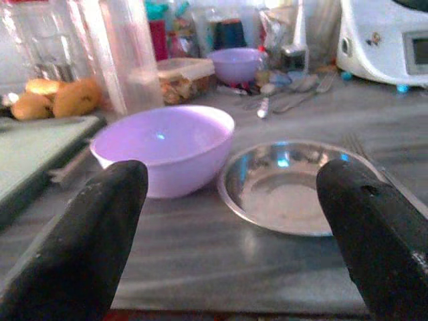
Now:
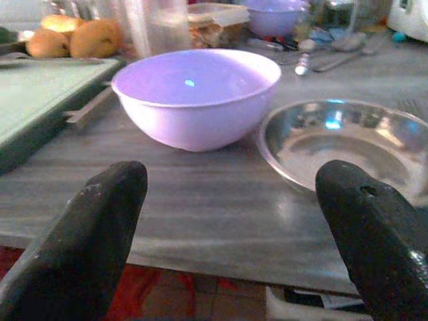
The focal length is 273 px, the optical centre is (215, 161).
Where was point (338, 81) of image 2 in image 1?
[294, 121]
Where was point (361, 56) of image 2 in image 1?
[315, 95]
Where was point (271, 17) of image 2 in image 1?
[234, 66]
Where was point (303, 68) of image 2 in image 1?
[264, 112]
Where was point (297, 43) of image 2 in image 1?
[260, 87]
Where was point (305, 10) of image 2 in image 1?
[263, 60]
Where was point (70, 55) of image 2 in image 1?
[53, 116]
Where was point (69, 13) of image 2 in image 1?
[52, 75]
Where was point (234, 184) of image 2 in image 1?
[202, 226]
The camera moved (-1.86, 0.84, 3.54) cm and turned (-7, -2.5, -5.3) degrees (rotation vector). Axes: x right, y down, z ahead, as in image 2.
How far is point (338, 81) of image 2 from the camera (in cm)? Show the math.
In image 1: (294, 121)
Lens distortion: small
With the camera's turn undone = (294, 121) rotated by (7, 2.5, 5.3) degrees = (314, 94)
Parallax in x = 314 - 338 = -24 px
Pixels from centre = 314 - 215 = 99 px
Depth = (focal length × move right - pixels from centre × move ahead) / parallax = (273 × (-1.86) - 99 × 3.54) / (-24) = (-507.78 - 350.46) / (-24) = -858.24 / (-24) = 35.8 cm
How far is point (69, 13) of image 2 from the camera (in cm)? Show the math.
In image 1: (52, 75)
Lens distortion: small
With the camera's turn undone = (52, 75) rotated by (7, 2.5, 5.3) degrees = (70, 25)
Parallax in y = 25 - 13 = 12 px
Pixels from centre = 25 - 161 = -136 px
Depth = (focal length × move down - pixels from centre × move ahead) / parallax = (273 × 0.84 - (-136) × 3.54) / 12 = (229.32 - (-481.44)) / 12 = 710.76 / 12 = 59.2 cm
